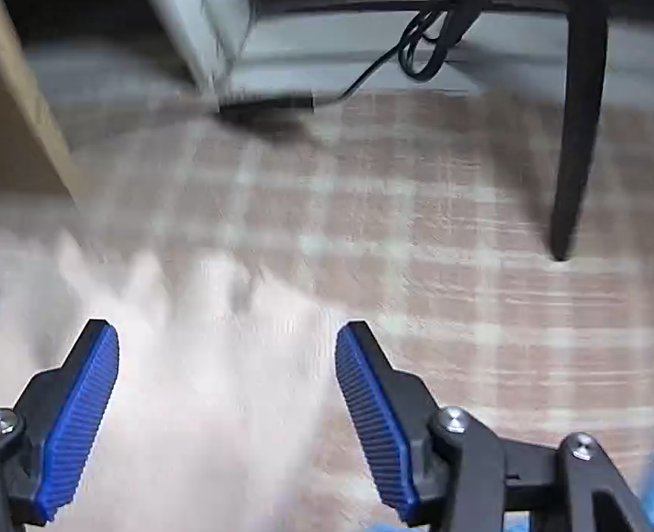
Prompt: Looking at this photo, what's the depth of the surface at (x=416, y=167)?
Response: 260 mm

Prompt: Who's closer to the camera, the surface at (x=8, y=85) or the surface at (x=11, y=195)?
Response: the surface at (x=8, y=85)

Prompt: Identify whichever of the surface at (x=453, y=56) and the surface at (x=449, y=256) lies farther from the camera.
Response: the surface at (x=453, y=56)

Prompt: Compared with the surface at (x=336, y=451), is the surface at (x=386, y=180) closer to the camera? Return a boolean.
Response: false

Prompt: How long would a straight line from the surface at (x=386, y=180) to the surface at (x=8, y=85) be?
Response: 231 mm

